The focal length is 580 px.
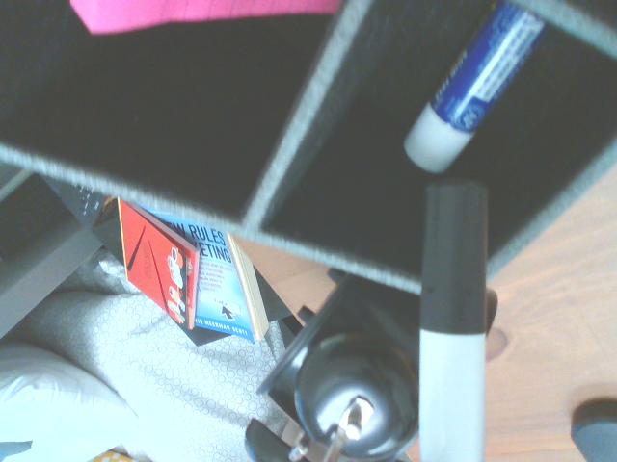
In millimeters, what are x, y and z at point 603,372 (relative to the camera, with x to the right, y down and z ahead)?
(141, 71, 284)

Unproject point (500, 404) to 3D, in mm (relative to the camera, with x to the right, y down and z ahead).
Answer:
(106, 99, 326)

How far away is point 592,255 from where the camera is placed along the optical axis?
247 millimetres

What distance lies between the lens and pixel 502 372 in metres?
0.309

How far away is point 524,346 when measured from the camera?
291mm

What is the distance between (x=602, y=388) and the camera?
29.4cm

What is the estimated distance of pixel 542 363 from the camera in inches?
11.56

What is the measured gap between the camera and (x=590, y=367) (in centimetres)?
28.4

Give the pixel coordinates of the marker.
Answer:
[453, 361]

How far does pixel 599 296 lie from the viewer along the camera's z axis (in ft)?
0.848

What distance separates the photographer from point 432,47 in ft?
0.796
